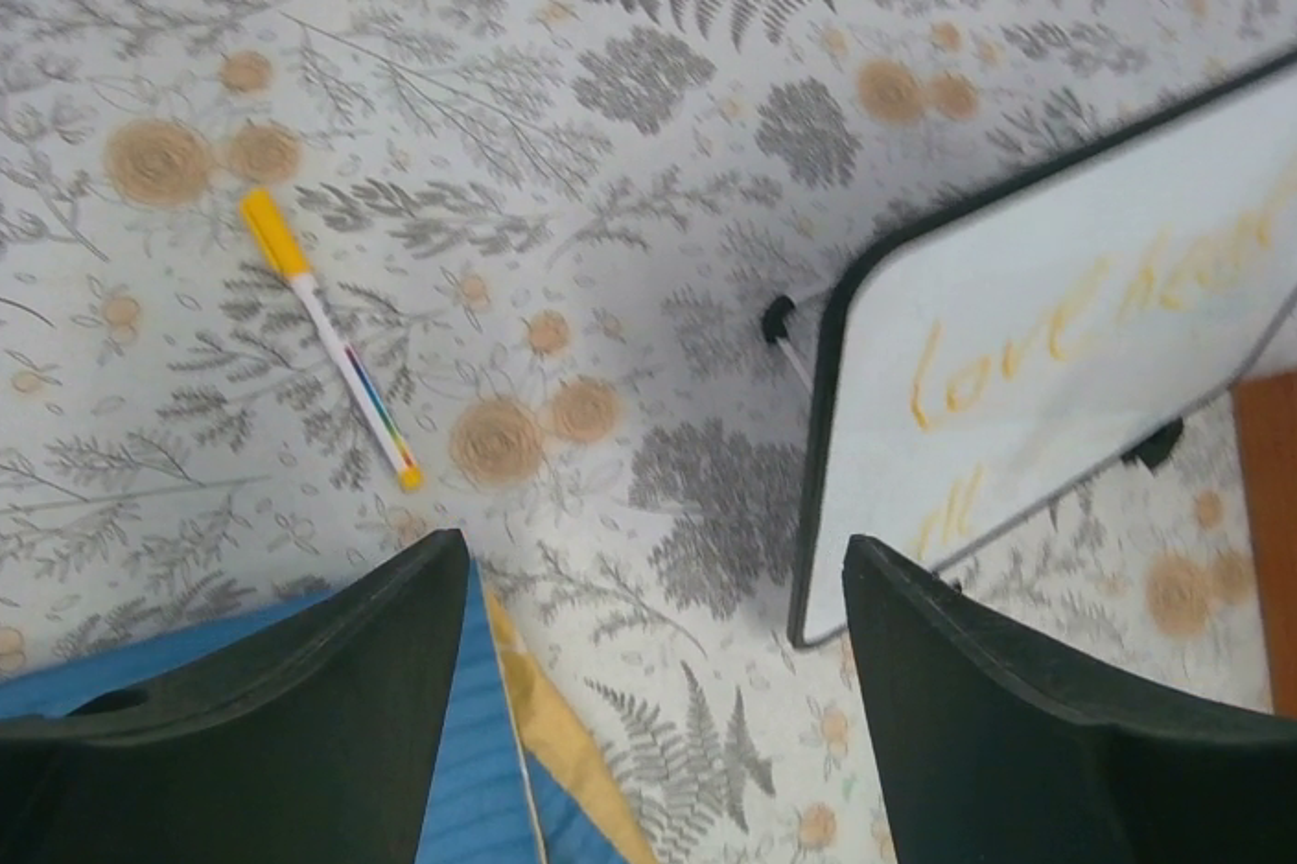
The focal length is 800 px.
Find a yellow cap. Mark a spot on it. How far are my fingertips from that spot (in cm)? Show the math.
Where the fingertips would meet: pixel (659, 550), depth: about 14.9 cm
Yellow cap: pixel (262, 216), depth: about 32.5 cm
Ahead = object depth - fingertip depth = 32.5 - 14.9 = 17.6 cm
Right of the fingertips: about -16.7 cm
Down from the fingertips: about -11.6 cm
Straight-line distance = sqrt(ahead^2 + right^2 + down^2) = sqrt(17.6^2 + (-16.7)^2 + (-11.6)^2) = 26.9 cm
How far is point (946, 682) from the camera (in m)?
0.095
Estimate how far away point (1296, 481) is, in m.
0.421
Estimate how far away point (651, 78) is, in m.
0.396
